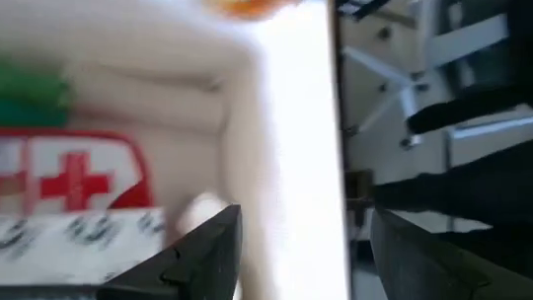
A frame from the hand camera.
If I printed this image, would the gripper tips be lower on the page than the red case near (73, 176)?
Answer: Yes.
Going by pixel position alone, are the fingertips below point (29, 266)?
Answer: No.
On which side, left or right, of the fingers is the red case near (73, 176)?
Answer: That's left.
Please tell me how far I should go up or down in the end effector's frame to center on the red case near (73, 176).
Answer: The gripper should go 3.8 cm down.
